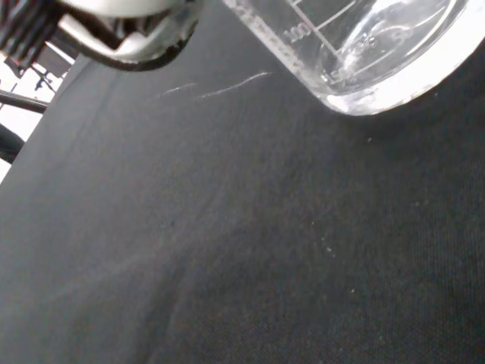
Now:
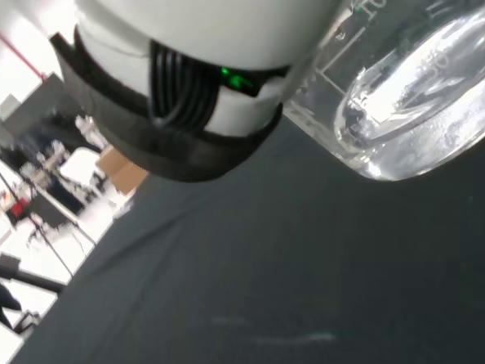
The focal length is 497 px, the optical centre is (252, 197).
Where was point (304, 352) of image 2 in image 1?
[238, 95]
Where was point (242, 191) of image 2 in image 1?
out of view
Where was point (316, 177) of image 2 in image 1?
out of view
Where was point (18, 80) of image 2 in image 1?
out of view
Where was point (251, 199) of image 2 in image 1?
out of view
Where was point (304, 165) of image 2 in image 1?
out of view
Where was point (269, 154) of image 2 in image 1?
out of view
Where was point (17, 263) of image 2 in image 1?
out of view
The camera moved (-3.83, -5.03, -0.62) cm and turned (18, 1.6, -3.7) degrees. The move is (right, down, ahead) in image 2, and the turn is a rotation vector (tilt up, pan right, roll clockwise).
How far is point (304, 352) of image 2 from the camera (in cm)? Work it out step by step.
In image 1: (238, 95)
Lens distortion: small
Corrected for the turn = (238, 95) rotated by (-18, -1.6, 3.7) degrees = (226, 252)
Parallax in y = 252 − 352 = -100 px
Pixels from centre = 252 − 197 = 55 px
Depth = (focal length × move down − pixels from centre × move ahead) / parallax = (497 × (-5.03) − 55 × (-0.62)) / (-100) = (-2499.91 − (-34.1)) / (-100) = -2465.81 / (-100) = 24.7 cm
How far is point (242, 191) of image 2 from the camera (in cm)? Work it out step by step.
In image 1: out of view, so can't triangulate
Estimated depth ≈ 49.0 cm
